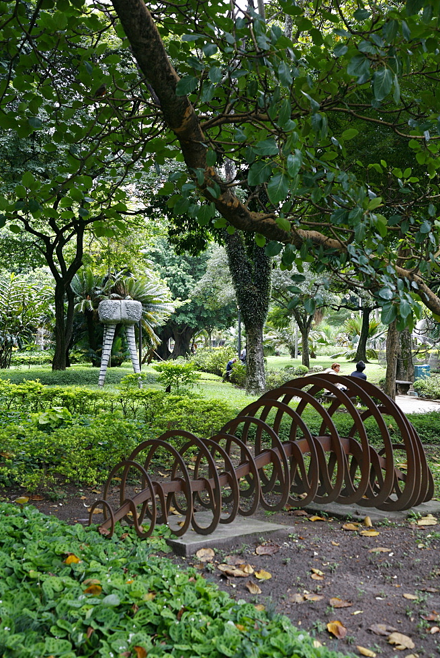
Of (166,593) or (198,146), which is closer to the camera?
(166,593)

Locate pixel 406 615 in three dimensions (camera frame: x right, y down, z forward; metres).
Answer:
(1.05, 1.61, 3.01)

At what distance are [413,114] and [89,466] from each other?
4381 millimetres

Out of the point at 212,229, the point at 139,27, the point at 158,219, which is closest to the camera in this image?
the point at 139,27

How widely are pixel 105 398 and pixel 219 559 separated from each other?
4475mm

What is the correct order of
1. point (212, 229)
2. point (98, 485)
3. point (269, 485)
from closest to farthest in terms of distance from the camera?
point (269, 485), point (98, 485), point (212, 229)

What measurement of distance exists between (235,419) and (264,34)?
2711mm

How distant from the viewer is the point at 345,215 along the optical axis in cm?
329

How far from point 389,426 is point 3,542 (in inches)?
283

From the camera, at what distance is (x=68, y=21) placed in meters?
3.47

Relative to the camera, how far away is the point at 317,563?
3784 millimetres

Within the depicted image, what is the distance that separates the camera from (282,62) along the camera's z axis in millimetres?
2502

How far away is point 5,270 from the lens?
31.1 metres

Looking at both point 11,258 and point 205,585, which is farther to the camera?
point 11,258

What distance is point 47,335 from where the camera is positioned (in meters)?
27.3

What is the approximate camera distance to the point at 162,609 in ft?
8.30

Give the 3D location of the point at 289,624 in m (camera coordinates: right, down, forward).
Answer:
(0.34, 1.44, 2.60)

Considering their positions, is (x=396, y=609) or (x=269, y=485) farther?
(x=269, y=485)

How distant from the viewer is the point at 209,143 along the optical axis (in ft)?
12.7

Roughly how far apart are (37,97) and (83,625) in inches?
120

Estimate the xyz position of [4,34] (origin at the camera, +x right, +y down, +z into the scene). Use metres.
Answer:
(-1.41, -1.92, 3.47)

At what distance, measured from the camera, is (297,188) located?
2.89 metres

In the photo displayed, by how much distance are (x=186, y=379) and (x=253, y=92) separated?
7.09 metres
